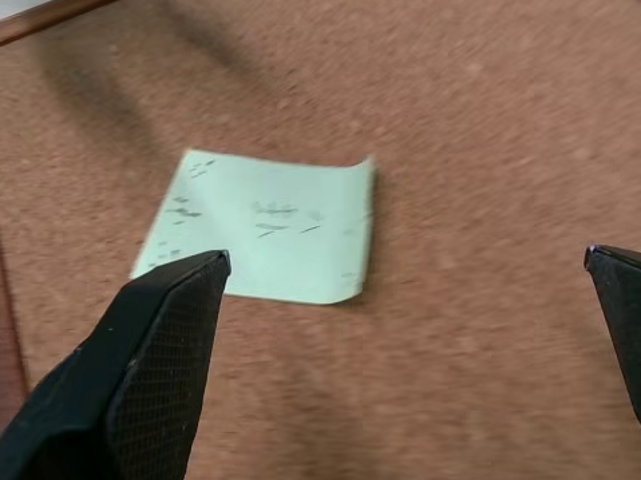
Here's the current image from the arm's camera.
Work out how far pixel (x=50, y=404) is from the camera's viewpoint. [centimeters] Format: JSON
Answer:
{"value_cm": 6.0}
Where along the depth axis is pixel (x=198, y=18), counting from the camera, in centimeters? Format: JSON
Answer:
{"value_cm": 23.3}
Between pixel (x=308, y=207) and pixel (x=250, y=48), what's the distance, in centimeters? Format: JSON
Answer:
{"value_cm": 8.8}
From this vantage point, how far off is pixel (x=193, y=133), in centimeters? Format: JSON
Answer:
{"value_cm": 19.2}
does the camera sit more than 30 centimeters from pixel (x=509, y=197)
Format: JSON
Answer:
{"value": false}
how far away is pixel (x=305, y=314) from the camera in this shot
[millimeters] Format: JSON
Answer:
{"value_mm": 146}
